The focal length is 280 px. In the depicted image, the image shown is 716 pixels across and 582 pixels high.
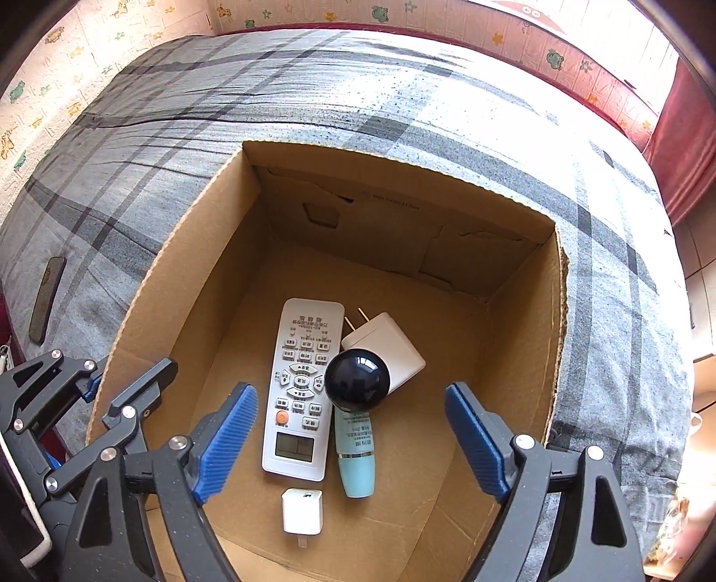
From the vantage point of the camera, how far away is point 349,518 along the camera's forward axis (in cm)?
16.8

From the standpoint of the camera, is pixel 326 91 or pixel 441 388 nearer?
pixel 441 388

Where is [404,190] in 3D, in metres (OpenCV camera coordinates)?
(0.032, -0.074, 0.156)

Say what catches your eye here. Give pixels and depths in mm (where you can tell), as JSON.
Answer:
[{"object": "large white plug adapter", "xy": [389, 344], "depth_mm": 190}, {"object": "white remote control", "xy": [300, 393], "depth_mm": 184}, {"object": "open cardboard box", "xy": [179, 277], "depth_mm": 139}, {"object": "dark round cap", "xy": [357, 380], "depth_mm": 144}, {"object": "small white charger cube", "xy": [302, 509], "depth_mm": 149}, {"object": "red curtain", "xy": [684, 134]}]

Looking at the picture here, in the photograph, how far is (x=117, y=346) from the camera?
10.6 cm

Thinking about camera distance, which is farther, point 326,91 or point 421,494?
point 326,91

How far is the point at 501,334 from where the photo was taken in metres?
0.180

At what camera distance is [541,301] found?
0.431 ft

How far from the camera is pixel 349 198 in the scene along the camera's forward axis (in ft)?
0.586

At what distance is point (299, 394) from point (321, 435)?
3.3 centimetres

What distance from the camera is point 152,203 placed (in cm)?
28.4

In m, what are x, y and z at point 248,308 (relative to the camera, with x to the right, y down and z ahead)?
(-0.091, -0.002, 0.227)

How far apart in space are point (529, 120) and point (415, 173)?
1.482 ft

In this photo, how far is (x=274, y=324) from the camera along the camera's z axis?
0.728ft

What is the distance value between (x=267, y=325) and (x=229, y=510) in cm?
16.6

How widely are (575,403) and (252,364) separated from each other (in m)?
0.301

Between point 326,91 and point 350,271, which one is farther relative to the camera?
point 326,91

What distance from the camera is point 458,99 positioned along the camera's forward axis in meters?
0.351
